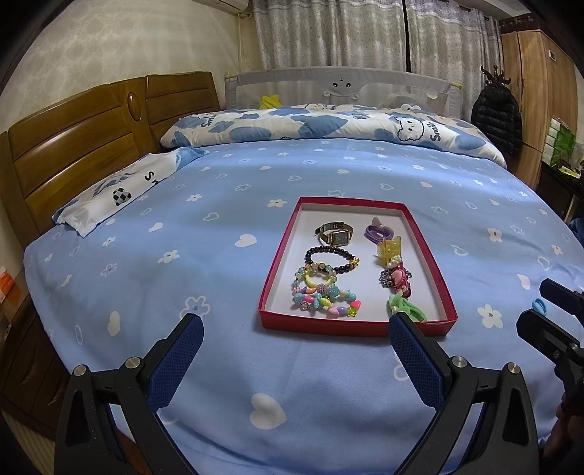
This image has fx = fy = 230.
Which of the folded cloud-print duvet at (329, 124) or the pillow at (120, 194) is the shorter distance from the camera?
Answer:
The pillow.
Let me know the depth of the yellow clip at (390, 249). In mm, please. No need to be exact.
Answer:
About 342 millimeters.
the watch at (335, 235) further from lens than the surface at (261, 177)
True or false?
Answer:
False.
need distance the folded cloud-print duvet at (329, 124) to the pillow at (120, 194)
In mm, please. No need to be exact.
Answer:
About 986 millimeters.
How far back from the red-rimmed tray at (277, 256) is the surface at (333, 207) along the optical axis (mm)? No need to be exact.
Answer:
About 154 millimeters.
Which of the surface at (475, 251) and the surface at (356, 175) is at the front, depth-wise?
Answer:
The surface at (475, 251).
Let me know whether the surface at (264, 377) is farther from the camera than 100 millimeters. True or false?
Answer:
True.
